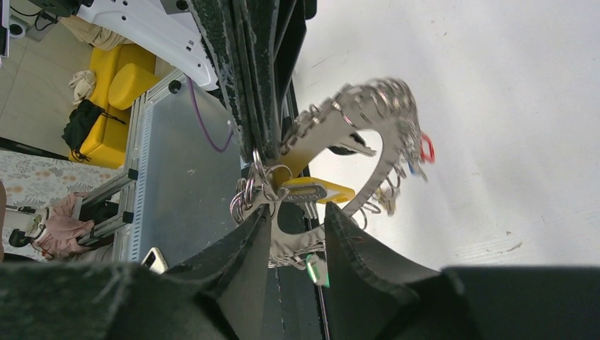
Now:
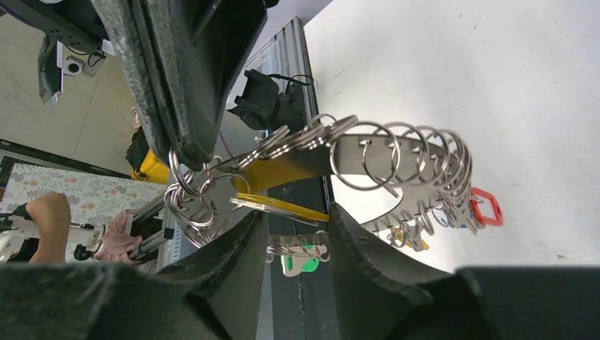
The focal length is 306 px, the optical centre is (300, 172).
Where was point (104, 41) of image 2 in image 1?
[82, 6]
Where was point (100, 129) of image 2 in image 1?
[29, 103]
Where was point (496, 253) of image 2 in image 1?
[458, 231]
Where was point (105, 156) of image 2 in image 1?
[36, 134]
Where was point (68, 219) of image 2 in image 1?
[5, 202]
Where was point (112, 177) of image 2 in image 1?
[45, 157]
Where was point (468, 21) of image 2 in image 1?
[439, 28]
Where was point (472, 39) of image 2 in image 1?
[443, 44]
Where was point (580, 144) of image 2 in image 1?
[526, 141]
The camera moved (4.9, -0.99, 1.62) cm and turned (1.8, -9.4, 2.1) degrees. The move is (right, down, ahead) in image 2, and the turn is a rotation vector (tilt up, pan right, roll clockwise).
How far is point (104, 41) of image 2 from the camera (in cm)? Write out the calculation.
Same point in image 1: (82, 6)
Lens distortion: small
With the camera's turn undone = (82, 6) rotated by (-1.8, 9.4, -2.1) degrees = (148, 39)
Parallax in x = 148 - 104 = 44 px
Pixels from centre = 148 - 300 = -152 px
Depth = (focal length × move right - pixels from centre × move ahead) / parallax = (306 × 4.9 - (-152) × 1.62) / 44 = (1499.4 - (-246.24)) / 44 = 1745.64 / 44 = 39.7 cm
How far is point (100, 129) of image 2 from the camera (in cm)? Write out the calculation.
Same point in image 1: (29, 103)
Lens distortion: small
With the camera's turn undone = (29, 103) rotated by (-1.8, 9.4, -2.1) degrees = (107, 128)
Parallax in x = 107 - 100 = 7 px, too small to triangulate
Depth ≈ 250.5 cm
